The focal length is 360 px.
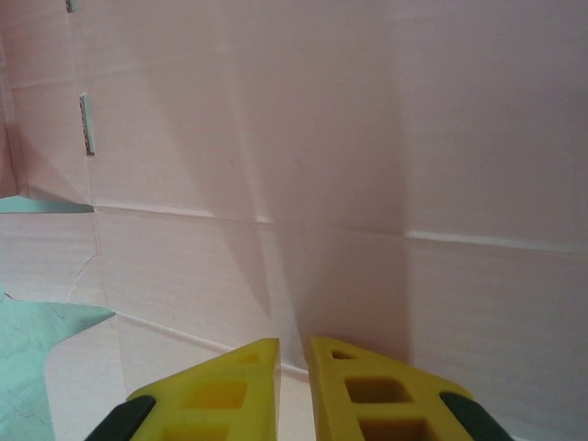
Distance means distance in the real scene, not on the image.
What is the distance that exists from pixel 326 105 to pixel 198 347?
84 millimetres

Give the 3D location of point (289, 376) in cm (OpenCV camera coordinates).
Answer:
(0.0, 4.3, 9.9)

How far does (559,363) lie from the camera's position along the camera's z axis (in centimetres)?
6.6

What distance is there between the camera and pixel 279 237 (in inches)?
3.56

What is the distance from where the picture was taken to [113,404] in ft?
0.47

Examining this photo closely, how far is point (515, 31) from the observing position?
0.196 feet

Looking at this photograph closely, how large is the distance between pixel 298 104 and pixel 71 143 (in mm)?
90

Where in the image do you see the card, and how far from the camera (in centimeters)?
[275, 138], 8.5 centimeters

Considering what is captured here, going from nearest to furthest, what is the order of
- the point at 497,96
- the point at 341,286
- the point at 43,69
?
the point at 497,96 → the point at 341,286 → the point at 43,69

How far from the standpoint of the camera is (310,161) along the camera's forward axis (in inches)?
3.24

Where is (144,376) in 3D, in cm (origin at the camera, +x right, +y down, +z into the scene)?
(-5.3, 5.6, 13.1)

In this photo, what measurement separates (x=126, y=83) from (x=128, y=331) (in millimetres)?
85

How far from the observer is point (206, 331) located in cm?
11.1

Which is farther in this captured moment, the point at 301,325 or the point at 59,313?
the point at 59,313

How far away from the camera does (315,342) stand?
0.281 feet

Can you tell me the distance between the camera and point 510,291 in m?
0.07

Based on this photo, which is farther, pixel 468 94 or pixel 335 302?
pixel 335 302

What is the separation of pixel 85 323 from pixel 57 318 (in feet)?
0.07
